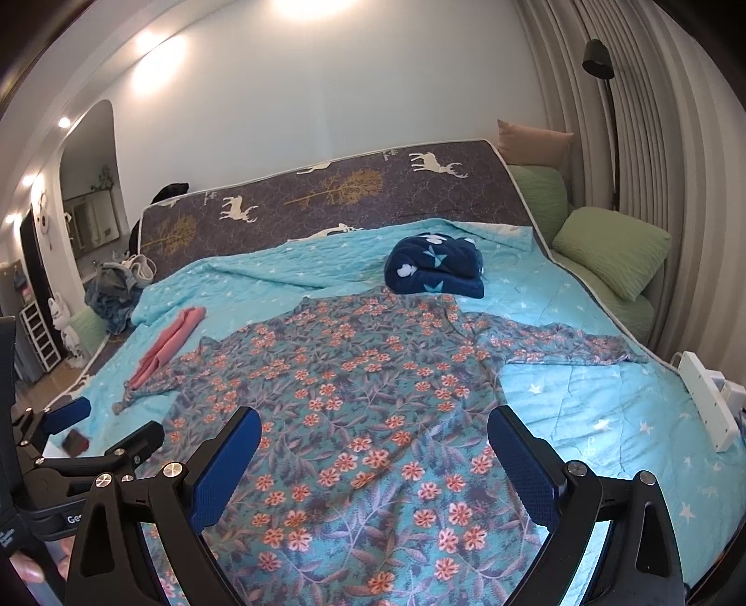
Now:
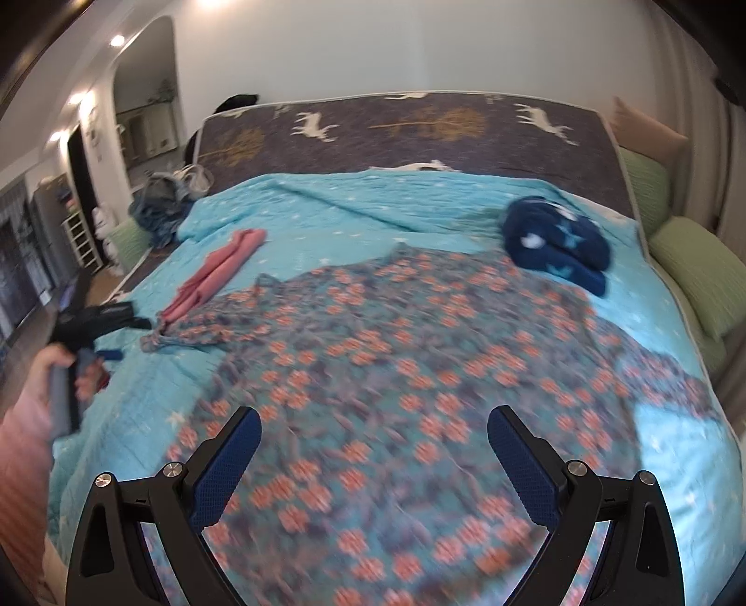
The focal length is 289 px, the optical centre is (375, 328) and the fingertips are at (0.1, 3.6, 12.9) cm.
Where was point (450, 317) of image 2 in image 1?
[336, 339]
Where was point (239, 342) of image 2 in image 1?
[189, 381]
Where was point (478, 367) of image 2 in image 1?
[352, 365]
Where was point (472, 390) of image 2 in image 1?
[345, 379]
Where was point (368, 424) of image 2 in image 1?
[274, 411]
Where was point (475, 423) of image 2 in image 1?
[347, 398]
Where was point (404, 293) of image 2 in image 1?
[304, 332]
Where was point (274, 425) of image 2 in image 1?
[213, 425]
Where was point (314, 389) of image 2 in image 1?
[239, 399]
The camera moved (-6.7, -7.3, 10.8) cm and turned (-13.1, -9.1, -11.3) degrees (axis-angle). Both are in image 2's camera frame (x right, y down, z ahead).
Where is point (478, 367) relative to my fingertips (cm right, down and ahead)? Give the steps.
Match in image 1: (352, 365)
Lens distortion: too large to triangulate
Estimated depth ≈ 25.3 cm
Right of the camera ≈ 9.6 cm
Down from the camera ≈ 3.6 cm
Offset = (right, down, depth) − fingertips = (9.6, 3.6, 25.3) − (0.1, 3.6, 12.9) = (9.5, 0.0, 12.4) cm
Between the fingers? no
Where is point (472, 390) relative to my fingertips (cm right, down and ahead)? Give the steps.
Match in image 1: (345, 379)
Lens distortion: too large to triangulate
Estimated depth ≈ 23.2 cm
Right of the camera ≈ 8.3 cm
Down from the camera ≈ 5.3 cm
Offset = (right, down, depth) − fingertips = (8.3, 5.3, 23.2) − (0.1, 3.6, 12.9) = (8.2, 1.7, 10.3) cm
Between the fingers? no
